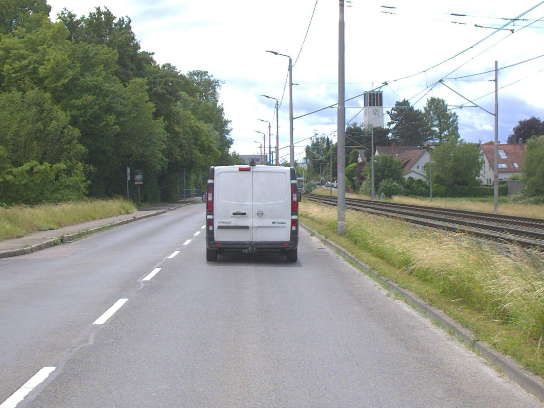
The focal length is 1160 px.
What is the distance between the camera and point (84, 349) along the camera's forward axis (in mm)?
10860

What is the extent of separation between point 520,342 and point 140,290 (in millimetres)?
7483

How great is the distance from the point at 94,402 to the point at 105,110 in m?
71.3

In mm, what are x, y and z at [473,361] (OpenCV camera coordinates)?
(1800, 1399, 10415)

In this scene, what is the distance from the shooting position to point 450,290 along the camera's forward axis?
15.8m

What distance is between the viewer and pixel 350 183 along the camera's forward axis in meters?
32.0

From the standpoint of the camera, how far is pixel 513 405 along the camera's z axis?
27.4 feet

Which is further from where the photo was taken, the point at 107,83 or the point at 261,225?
the point at 107,83

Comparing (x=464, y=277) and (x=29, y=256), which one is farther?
(x=29, y=256)

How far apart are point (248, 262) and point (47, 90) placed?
52.7 metres

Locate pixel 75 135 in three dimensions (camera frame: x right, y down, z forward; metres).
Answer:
(-13.46, -4.62, 79.58)

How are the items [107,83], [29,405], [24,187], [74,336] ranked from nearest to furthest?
[29,405] → [74,336] → [24,187] → [107,83]

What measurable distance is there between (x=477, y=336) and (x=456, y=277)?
9.31ft

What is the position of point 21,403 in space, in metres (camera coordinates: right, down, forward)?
(-1.76, 1.39, 8.21)

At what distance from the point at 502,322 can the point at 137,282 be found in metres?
7.39

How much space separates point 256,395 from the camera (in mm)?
8650

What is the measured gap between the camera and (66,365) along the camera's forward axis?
389 inches

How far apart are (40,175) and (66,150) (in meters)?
4.71

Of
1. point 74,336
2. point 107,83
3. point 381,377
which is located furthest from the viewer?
point 107,83

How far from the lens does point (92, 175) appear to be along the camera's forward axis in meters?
72.3

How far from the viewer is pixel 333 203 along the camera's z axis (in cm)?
4048

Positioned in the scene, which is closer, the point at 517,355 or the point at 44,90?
the point at 517,355

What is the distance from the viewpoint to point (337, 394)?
28.5ft
